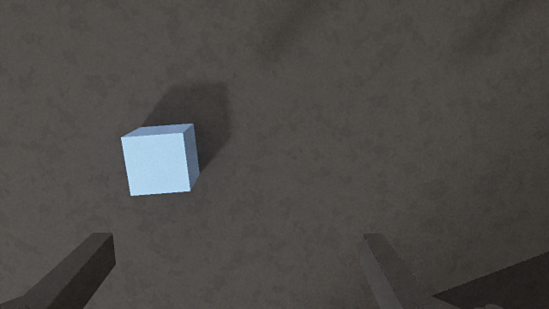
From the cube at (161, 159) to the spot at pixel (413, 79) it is 14.7 centimeters.
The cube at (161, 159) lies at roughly 19.0 centimeters from the camera.
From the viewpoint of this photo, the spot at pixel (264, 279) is 24.3 centimeters away.
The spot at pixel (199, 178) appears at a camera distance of 22.5 centimeters.
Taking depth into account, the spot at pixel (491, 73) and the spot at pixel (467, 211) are 8.5 centimeters apart.
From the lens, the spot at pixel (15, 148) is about 21.7 centimeters away.
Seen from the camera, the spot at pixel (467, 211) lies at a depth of 23.7 centimeters.
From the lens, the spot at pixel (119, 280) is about 23.9 centimeters away.
